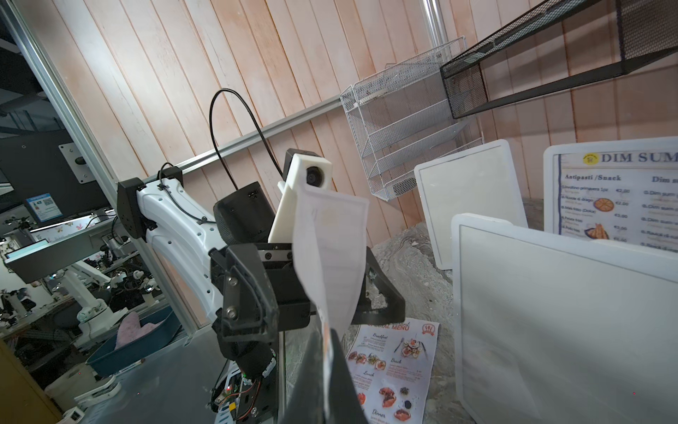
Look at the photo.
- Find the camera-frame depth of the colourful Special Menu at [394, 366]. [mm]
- It's roughly 364 mm from the lens.
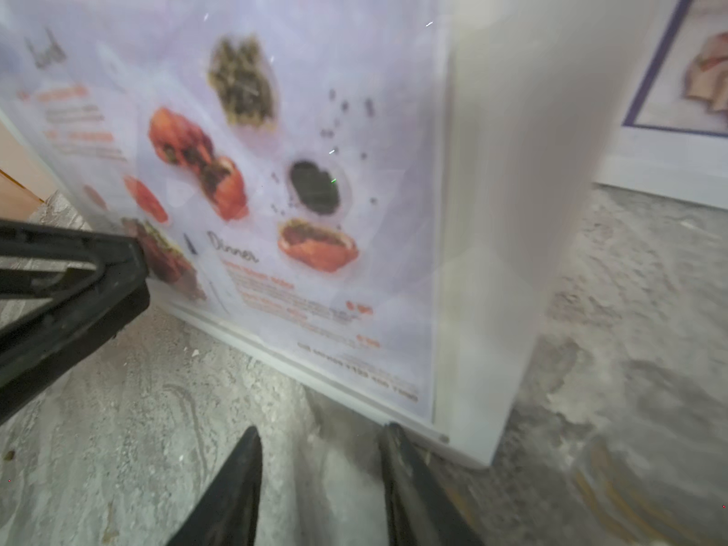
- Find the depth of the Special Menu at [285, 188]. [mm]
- It's roughly 68 mm from the lens.
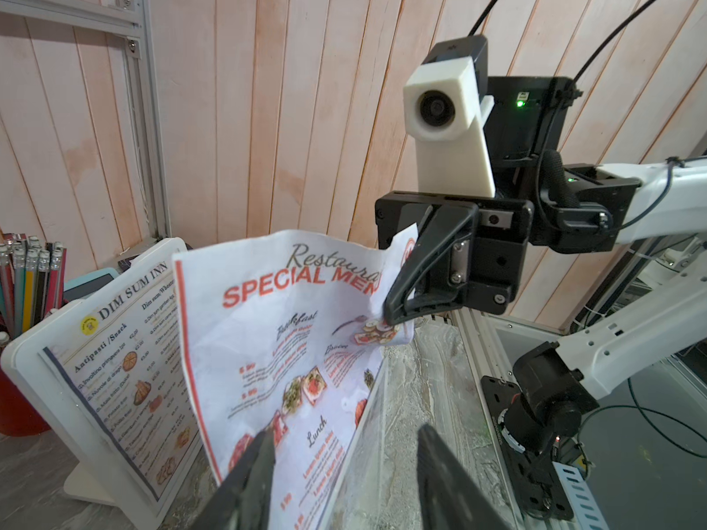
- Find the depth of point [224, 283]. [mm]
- It's roughly 93 mm from the lens.
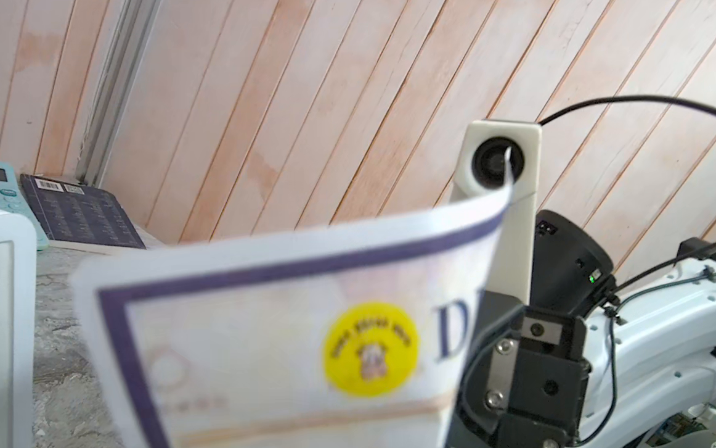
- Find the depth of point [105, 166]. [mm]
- It's roughly 778 mm from the lens.
